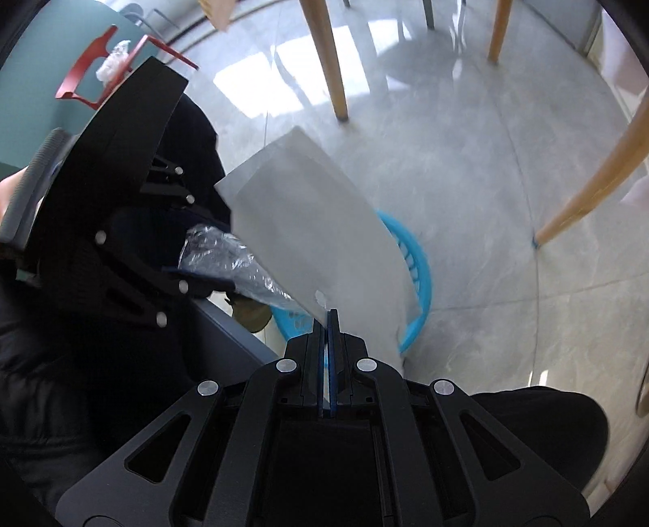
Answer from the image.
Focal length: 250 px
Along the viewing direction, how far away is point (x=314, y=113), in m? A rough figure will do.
0.74 meters
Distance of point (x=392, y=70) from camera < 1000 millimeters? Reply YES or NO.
YES
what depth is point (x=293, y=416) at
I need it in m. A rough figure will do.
0.07 meters
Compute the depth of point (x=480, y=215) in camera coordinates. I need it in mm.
543 millimeters
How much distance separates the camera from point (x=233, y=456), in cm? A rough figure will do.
4 centimeters
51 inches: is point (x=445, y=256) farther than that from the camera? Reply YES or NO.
NO
